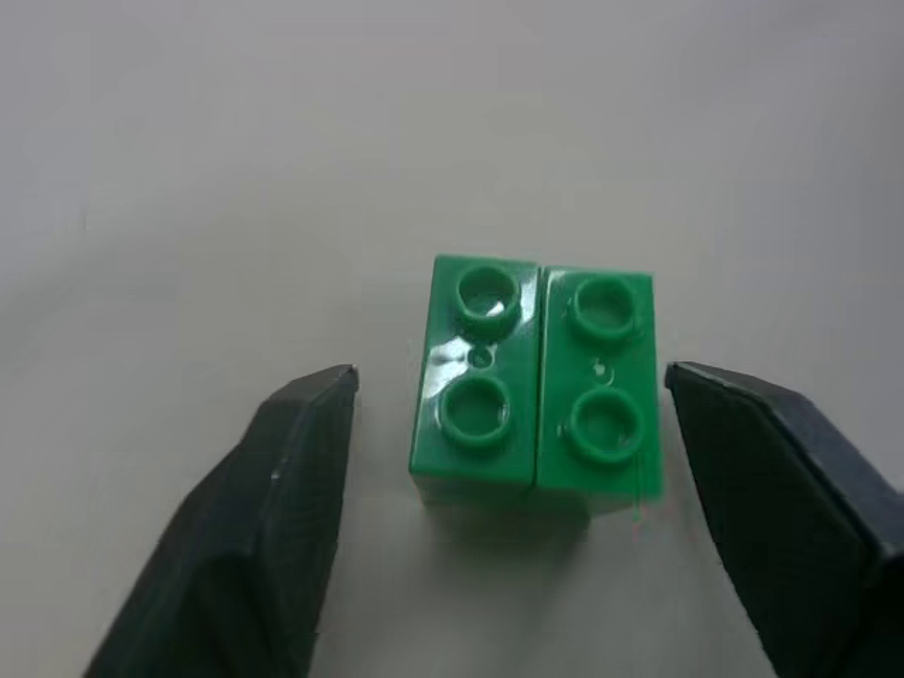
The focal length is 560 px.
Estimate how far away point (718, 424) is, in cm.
8.5
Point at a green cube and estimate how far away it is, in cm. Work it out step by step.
Location: (475, 424)
Opposite edges: (421, 378), (536, 383)
Size in pixels = √((536 - 421)² + (383 - 378)²) = 115 px
Real size ≈ 1.7 cm
Depth = focal length · real size / size in pixels = 560 · 1.7 / 115 = 8.3 cm
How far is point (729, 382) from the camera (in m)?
0.084
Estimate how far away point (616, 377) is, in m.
0.084
